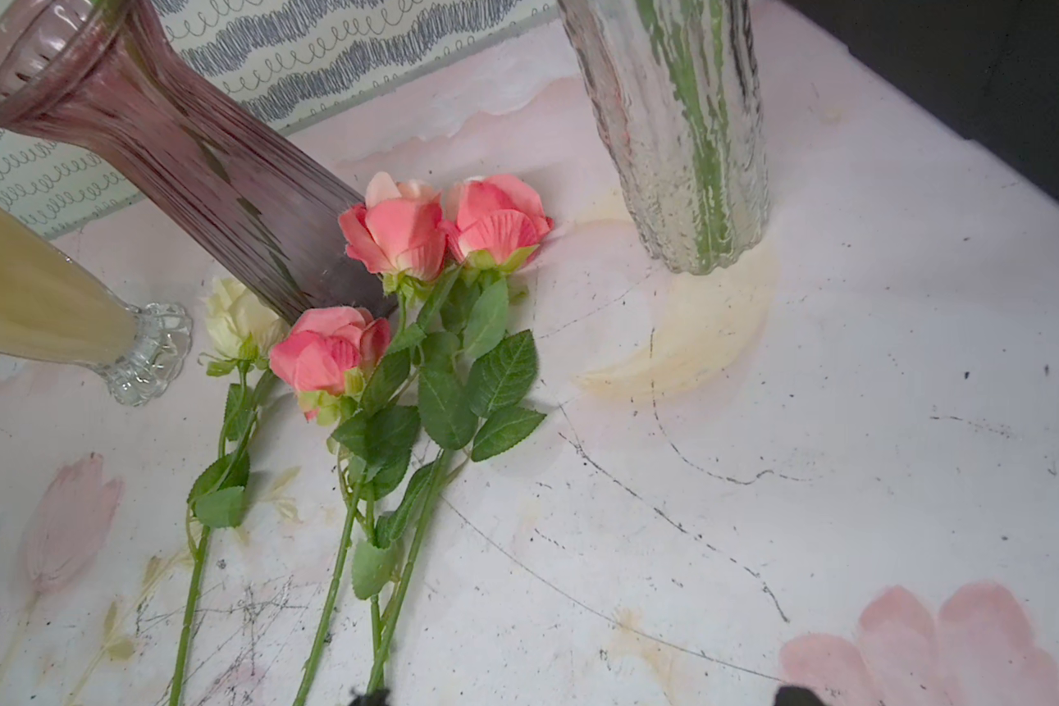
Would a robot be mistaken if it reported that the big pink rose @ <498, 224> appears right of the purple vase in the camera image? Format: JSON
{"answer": "no"}
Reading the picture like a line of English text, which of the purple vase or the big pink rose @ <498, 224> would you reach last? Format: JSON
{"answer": "the big pink rose"}
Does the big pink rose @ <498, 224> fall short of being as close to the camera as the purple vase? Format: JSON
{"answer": "yes"}
